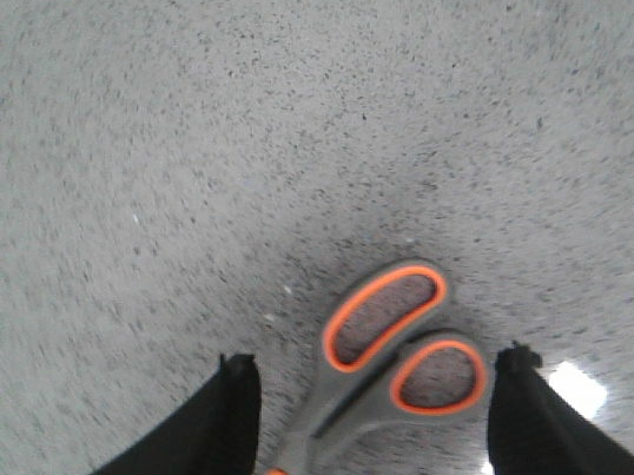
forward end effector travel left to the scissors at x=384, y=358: 0.14 m
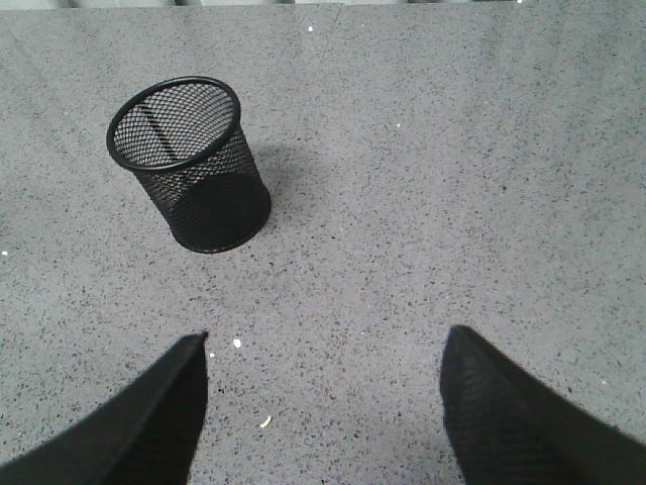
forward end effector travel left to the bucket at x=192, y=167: 0.20 m
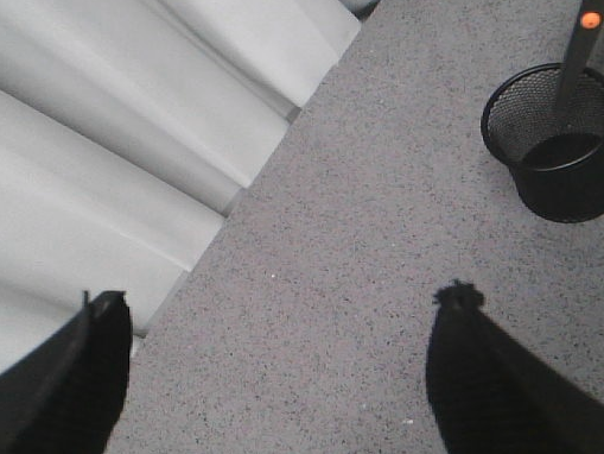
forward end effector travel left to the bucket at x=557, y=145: 0.37 m
